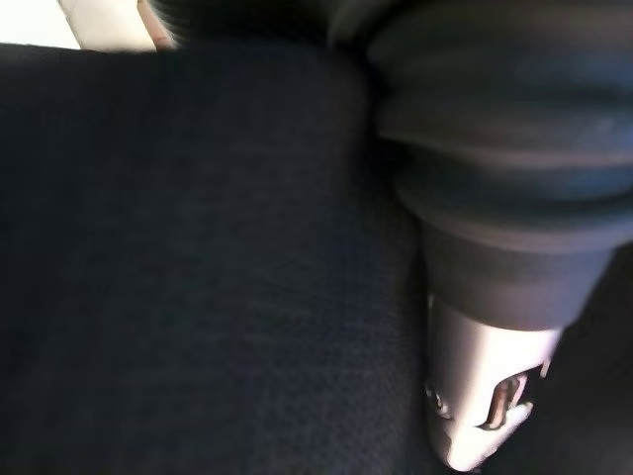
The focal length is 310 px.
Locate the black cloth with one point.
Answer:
[197, 257]

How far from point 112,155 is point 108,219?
0.44 inches

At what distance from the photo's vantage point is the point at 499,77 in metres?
0.044

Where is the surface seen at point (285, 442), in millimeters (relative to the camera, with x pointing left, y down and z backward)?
(6, 32, -52)

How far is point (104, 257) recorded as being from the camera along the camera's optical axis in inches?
1.89

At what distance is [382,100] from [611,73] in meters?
0.034

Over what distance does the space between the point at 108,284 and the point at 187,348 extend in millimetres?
16

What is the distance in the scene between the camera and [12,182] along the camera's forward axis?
4.7 centimetres

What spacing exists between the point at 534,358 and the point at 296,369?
0.174 feet

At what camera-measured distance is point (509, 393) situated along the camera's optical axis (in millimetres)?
71

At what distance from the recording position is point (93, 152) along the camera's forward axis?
0.167 ft

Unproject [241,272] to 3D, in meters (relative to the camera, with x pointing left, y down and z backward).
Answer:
(0.014, 0.003, -0.054)

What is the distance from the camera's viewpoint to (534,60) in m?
0.042

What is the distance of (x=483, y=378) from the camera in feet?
0.227

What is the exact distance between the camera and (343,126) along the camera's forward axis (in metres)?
0.061
